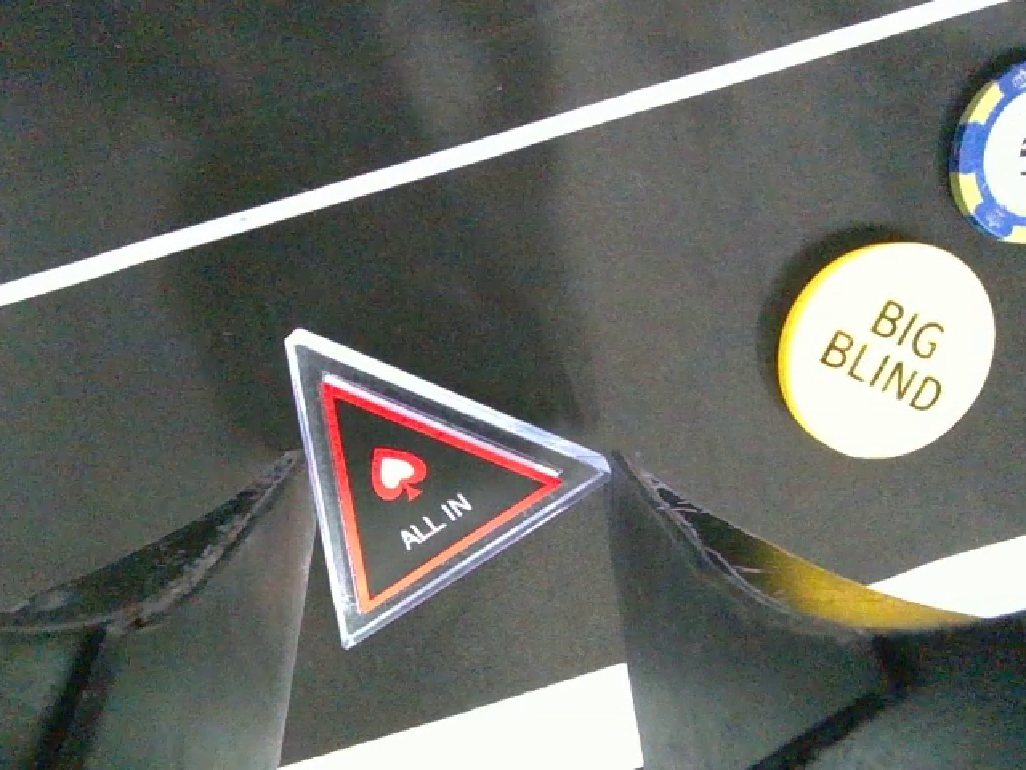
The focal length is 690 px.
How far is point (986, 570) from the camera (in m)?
0.18
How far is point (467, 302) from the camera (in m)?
0.15
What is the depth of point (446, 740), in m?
0.18
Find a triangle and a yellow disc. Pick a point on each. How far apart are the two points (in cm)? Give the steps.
Triangle: pixel (440, 477), depth ≈ 16.1 cm
Yellow disc: pixel (888, 329), depth ≈ 15.7 cm
Difference across the image ≈ 10.8 cm
Depth difference = 16.1 - 15.7 = 0.4 cm
Total distance = √(difference across the image² + depth difference²) = √(10.8² + 0.4²) = 10.8 cm
